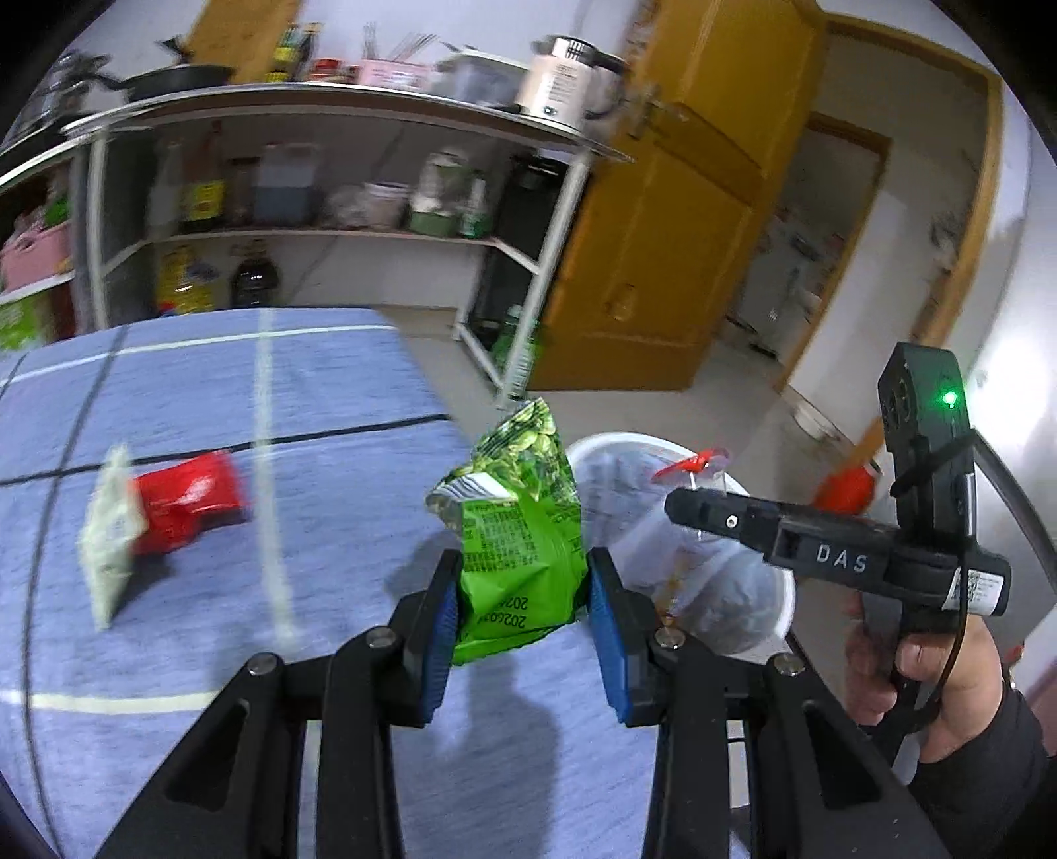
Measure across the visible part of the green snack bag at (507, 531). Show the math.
Real span ≈ 6.6 cm
Edges: (490, 432), (527, 643)
Apparent span = √((527 - 490)² + (643 - 432)²) = 214 px
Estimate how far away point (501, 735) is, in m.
0.14
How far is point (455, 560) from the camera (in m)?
0.11
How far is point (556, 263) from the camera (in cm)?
101.5
